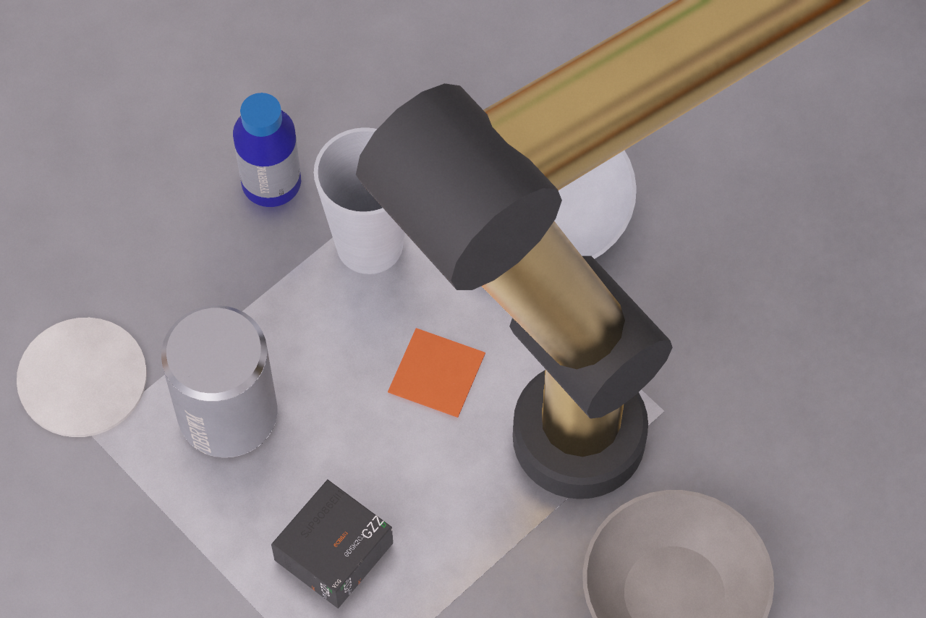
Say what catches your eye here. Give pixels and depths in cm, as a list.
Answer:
- coaster [82, 377]: 171.9 cm
- tile [436, 373]: 172.2 cm

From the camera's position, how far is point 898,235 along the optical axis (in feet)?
5.834

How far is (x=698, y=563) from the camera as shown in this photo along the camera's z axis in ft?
5.433

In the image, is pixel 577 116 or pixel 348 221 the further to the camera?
pixel 348 221

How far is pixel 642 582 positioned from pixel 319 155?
0.385 metres

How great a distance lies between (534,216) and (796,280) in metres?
0.598

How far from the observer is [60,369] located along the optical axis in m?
1.722

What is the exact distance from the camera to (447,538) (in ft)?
5.471

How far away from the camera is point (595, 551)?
1.633m

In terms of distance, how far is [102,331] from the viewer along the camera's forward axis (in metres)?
1.736

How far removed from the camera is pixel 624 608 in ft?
5.378

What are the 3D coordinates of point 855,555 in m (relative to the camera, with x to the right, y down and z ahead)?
(0.282, 0.177, 1.663)

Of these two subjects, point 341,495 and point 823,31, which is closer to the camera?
point 341,495

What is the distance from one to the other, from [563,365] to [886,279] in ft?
1.181

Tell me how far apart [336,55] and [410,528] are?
40.9cm

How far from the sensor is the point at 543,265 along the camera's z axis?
4.282 feet

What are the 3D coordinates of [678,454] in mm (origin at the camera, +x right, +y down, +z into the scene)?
(158, 107, 1698)
